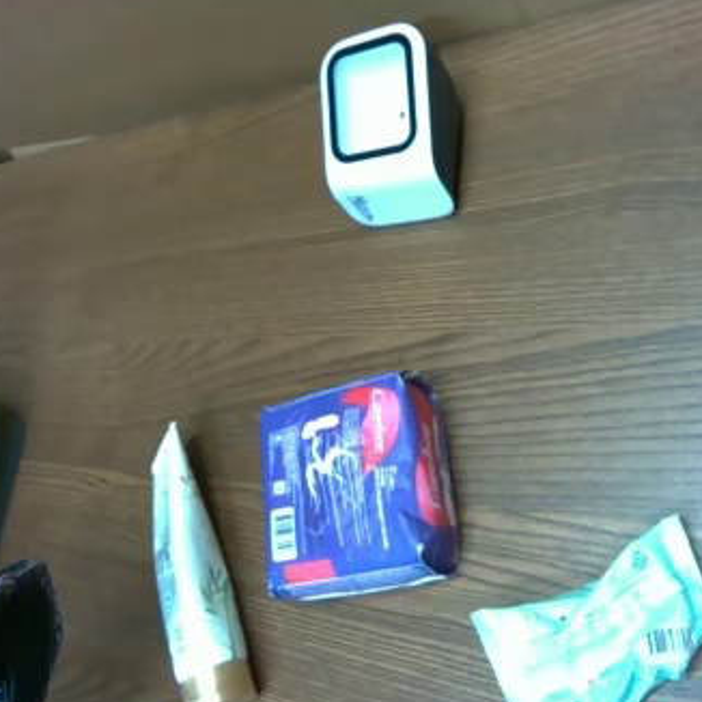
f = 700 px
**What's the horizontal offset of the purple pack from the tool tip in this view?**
The left/right gap between the gripper fingers and the purple pack measures 27mm to the left.

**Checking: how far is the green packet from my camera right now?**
The estimated depth of the green packet from the camera is 373mm.

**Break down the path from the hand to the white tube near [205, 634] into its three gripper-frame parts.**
Getting the fingertips onto the white tube requires moving 131mm to the left, 312mm down and 280mm forward.

